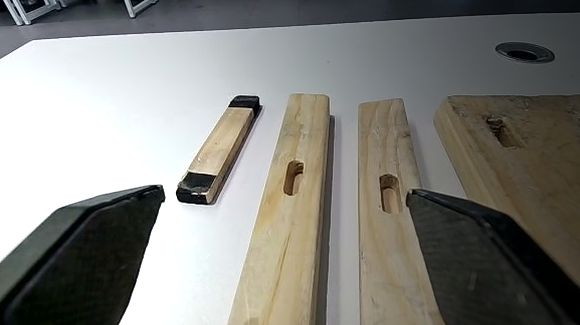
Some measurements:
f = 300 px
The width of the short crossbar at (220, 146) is 2.8 cm.
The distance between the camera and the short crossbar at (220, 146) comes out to 22.8 cm.
